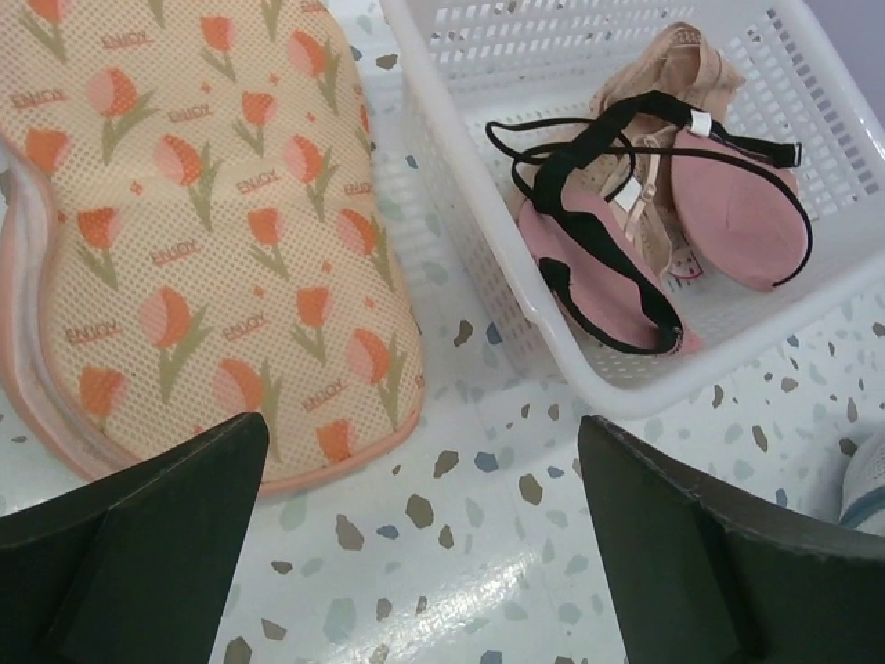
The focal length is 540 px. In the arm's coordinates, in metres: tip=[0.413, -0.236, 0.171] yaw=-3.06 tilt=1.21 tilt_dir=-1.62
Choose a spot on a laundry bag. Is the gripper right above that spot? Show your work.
Laundry bag: at (201, 275)
Where the gripper would land: (347, 468)
Error right in the image ≈ -0.077 m
Error up in the image ≈ 0.090 m
Image right, in the arm's axes = (cos(yaw), sin(yaw)) = (cos(-3.06), sin(-3.06)) = (-0.997, -0.082)
Image up, in the arm's axes = (-sin(yaw), cos(yaw)) = (0.082, -0.997)
Move = error right × image right + error up × image up = -0.077 × (-0.997, -0.082) + 0.090 × (0.082, -0.997) = (0.084, -0.083) m
Goal = tip + move = (0.413, -0.236) + (0.084, -0.083) = (0.497, -0.319) m
Distance to move = √(0.084² + (-0.083)²) = 0.118 m
Lined up (within 0.02 m)? 0.118 ≥ 0.02, so no
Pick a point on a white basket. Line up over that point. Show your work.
White basket: at (515, 61)
Where the gripper would land: (347, 468)
Error right in the image ≈ 0.109 m
Error up in the image ≈ 0.307 m
Image right, in the arm's axes = (cos(yaw), sin(yaw)) = (cos(-3.06), sin(-3.06)) = (-0.997, -0.082)
Image up, in the arm's axes = (-sin(yaw), cos(yaw)) = (0.082, -0.997)
Move = error right × image right + error up × image up = 0.109 × (-0.997, -0.082) + 0.307 × (0.082, -0.997) = (-0.083, -0.315) m
Goal = tip + move = (0.413, -0.236) + (-0.083, -0.315) = (0.330, -0.551) m
Distance to move = √((-0.083)² + (-0.315)²) = 0.326 m
Already lined up (within 0.02 m)? 0.326 ≥ 0.02, so no
